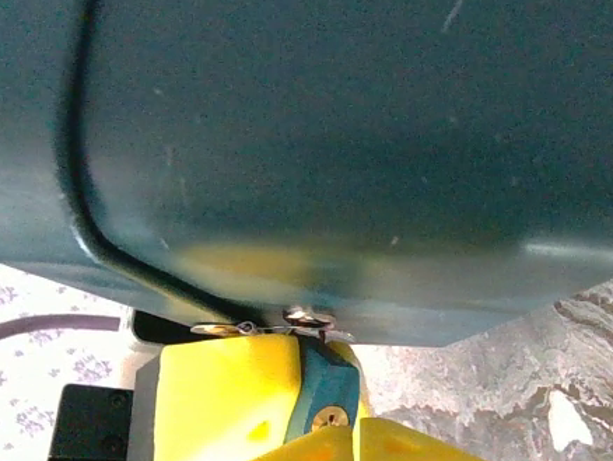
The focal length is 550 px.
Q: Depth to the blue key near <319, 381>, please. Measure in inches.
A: 4.3 inches
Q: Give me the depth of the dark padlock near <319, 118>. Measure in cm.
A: 5.3 centimeters
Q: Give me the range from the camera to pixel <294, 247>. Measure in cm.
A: 6.0 centimeters
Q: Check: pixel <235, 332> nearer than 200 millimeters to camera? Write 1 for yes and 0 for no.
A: 1
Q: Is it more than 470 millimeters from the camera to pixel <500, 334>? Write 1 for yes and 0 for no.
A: 0
